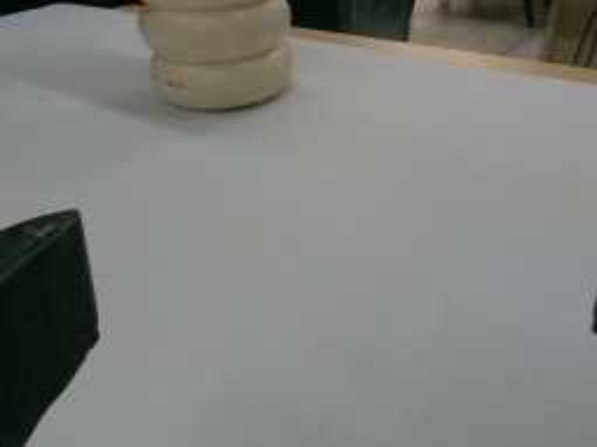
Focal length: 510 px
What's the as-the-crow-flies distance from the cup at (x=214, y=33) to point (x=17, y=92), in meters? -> Approx. 0.191 meters.
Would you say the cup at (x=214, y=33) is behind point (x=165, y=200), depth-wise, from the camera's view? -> Yes.
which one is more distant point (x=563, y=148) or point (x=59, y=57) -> Point (x=59, y=57).
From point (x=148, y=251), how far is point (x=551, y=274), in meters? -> Approx. 0.169 meters.
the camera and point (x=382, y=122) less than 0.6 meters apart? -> Yes.
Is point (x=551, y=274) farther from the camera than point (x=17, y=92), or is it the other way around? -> Point (x=17, y=92).
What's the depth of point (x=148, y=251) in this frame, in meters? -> Approx. 0.226 meters.
